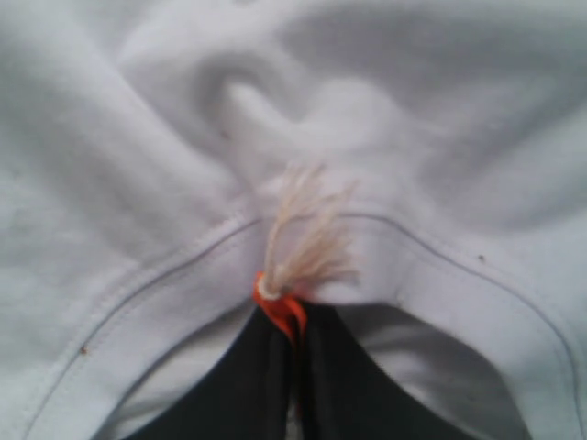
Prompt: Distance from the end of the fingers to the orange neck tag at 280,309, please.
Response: 0.021 metres

